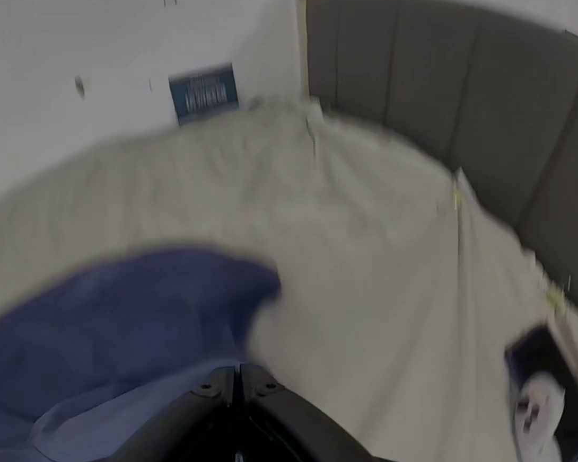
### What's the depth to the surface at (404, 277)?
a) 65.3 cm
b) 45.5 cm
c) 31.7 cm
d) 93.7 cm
c)

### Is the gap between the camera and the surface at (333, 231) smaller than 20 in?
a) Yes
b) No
a)

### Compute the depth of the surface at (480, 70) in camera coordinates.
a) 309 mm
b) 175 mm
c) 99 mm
a)

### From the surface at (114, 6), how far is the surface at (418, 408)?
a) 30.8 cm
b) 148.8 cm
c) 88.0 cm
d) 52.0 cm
c)

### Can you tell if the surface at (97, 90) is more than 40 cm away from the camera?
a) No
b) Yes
b)

